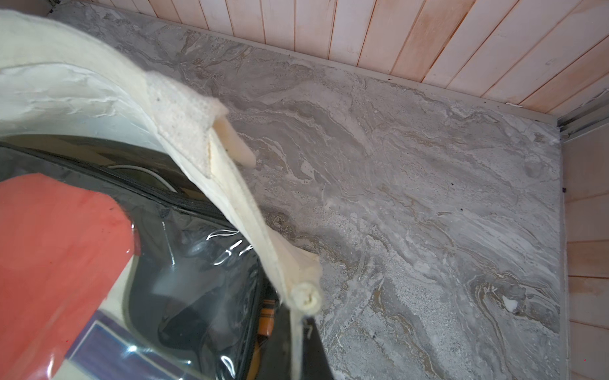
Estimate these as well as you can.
> How far is the point at (481, 72) away from the point at (113, 31), in centimeters?
77.6 cm
> How far back from the lens is the point at (113, 31), in centimeters?
49.0 cm
> How far into the scene is the point at (357, 308), counting from the camera, in centimeters?
33.0 cm
> What depth does the camera see the point at (524, 110) at, in centimeters?
43.5 cm
> What margin of depth does the point at (481, 72) have over the point at (248, 366), in centimeters?
28.7 cm
> Could you estimate how far the point at (503, 262) is from the camera, in centimeters?
35.2 cm
